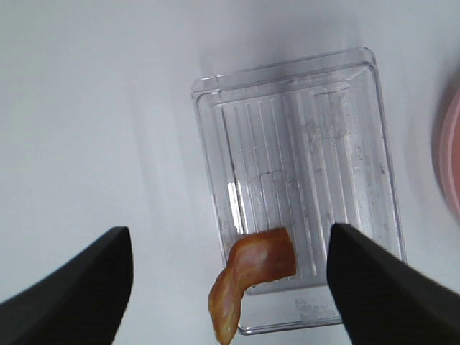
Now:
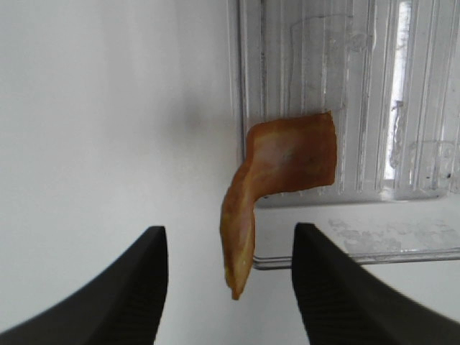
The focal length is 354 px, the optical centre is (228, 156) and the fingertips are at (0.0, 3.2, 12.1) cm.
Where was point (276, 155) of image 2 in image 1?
[256, 258]
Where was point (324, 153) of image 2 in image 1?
[286, 254]
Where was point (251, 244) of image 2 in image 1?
[235, 317]
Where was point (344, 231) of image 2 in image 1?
[302, 306]
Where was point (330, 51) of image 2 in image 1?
[278, 191]
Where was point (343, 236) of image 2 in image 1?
[300, 310]
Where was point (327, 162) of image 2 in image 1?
[289, 260]
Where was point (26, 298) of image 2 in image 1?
out of view
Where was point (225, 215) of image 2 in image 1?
[210, 301]
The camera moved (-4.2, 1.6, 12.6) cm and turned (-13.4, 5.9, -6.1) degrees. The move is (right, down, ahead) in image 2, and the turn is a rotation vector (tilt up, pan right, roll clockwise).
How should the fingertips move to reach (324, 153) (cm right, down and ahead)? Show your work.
Same point in image 1: (286, 254)
Lens distortion: small
With the camera's turn undone = (286, 254) rotated by (13.4, -5.9, 6.1) degrees = (242, 172)
Parallax in x = 242 - 324 = -82 px
Pixels from centre = 242 - 228 = 14 px
Depth = (focal length · move right - pixels from centre · move ahead) / parallax = (354 · (-4.2) - 14 · 12.6) / (-82) = (-1486.8 - 176.4) / (-82) = -1663.2 / (-82) = 20.3 cm
Right of the camera = (x - centre x) · depth / focal length = (324 - 228) · 20.3 / 354 = 5.5 cm
Down from the camera = (y - centre y) · depth / focal length = (153 - 156) · 20.3 / 354 = -0.2 cm
Offset = (right, down, depth) - fingertips = (5.5, -0.2, 20.3) - (0.0, 3.2, 12.1) = (5.5, -3.4, 8.2) cm
Is that point where the fingertips would close? no
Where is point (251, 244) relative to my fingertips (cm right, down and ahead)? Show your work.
Same point in image 1: (235, 317)
Lens distortion: small
With the camera's turn undone = (235, 317) rotated by (13.4, -5.9, 6.1) degrees = (187, 224)
Parallax in x = 187 - 251 = -64 px
Pixels from centre = 187 - 228 = -41 px
Depth = (focal length · move right - pixels from centre · move ahead) / parallax = (354 · (-4.2) - (-41) · 12.6) / (-64) = (-1486.8 - (-516.6)) / (-64) = -970.2 / (-64) = 15.2 cm
Right of the camera = (x - centre x) · depth / focal length = (251 - 228) · 15.2 / 354 = 1.0 cm
Down from the camera = (y - centre y) · depth / focal length = (244 - 156) · 15.2 / 354 = 3.8 cm
Offset = (right, down, depth) - fingertips = (1.0, 3.8, 15.2) - (0.0, 3.2, 12.1) = (1.0, 0.6, 3.1) cm
Is that point where the fingertips would close? no
